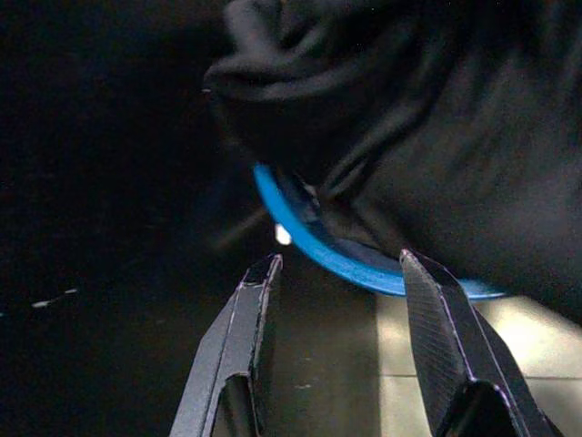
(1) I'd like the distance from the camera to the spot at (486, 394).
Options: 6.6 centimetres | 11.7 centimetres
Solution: 6.6 centimetres
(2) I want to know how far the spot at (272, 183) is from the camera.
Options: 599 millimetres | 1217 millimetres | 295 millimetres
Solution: 295 millimetres
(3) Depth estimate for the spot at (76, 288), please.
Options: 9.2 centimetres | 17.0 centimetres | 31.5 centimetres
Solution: 17.0 centimetres
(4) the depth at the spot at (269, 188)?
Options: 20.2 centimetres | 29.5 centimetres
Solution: 29.5 centimetres
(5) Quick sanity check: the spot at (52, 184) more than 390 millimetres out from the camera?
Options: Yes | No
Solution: No
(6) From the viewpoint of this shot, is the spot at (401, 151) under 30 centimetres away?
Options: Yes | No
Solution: Yes
